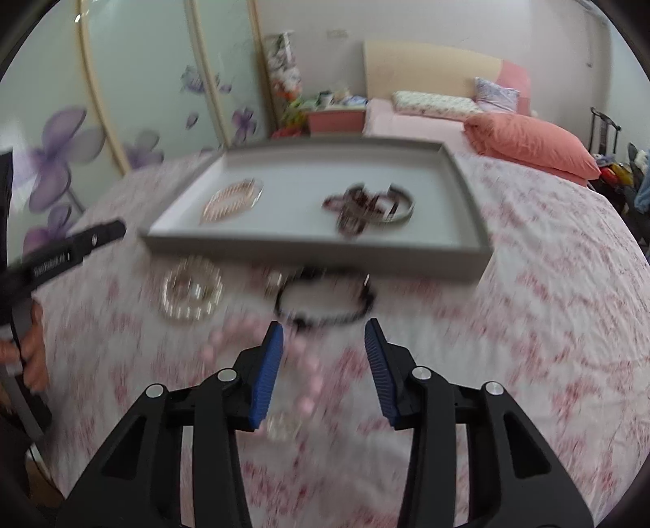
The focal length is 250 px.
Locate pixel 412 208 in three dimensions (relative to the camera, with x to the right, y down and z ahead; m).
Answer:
(0.080, -0.050, 0.215)

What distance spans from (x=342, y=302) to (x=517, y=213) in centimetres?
22.3

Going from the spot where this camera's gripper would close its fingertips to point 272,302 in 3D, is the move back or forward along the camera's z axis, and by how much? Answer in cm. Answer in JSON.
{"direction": "forward", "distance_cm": 4.5}

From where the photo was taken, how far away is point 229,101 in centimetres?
137.7

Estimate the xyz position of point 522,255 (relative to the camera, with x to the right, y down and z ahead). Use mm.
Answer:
(179, -7, 175)

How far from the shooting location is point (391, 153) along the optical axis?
295mm

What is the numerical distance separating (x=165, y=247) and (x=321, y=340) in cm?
17.5

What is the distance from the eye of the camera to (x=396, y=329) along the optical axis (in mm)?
150

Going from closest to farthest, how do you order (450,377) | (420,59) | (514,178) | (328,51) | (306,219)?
(450,377) < (306,219) < (514,178) < (420,59) < (328,51)

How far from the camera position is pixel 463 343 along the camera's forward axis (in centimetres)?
13.5

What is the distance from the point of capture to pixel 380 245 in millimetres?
153

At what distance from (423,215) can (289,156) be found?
205 mm

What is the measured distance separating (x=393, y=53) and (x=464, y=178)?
6.622ft

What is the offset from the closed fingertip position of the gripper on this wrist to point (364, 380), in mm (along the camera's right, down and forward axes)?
(22, 30, 1)

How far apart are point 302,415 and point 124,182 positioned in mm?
657

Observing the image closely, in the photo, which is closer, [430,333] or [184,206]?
[430,333]

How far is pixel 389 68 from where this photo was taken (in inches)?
59.05

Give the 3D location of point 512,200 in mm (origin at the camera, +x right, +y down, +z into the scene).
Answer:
(225, -76, 231)

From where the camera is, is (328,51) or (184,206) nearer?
(184,206)

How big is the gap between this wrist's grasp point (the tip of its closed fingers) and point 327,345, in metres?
0.024

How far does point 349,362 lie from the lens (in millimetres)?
140

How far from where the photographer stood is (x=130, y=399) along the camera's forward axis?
4.80 inches

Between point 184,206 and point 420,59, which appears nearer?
point 184,206

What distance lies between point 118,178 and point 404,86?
79.96 inches

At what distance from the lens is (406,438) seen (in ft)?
0.339

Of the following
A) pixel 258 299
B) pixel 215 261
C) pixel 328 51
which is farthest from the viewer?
pixel 328 51

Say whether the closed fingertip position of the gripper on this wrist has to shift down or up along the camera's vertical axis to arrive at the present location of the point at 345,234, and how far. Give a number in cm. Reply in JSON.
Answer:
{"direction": "up", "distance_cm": 6.1}
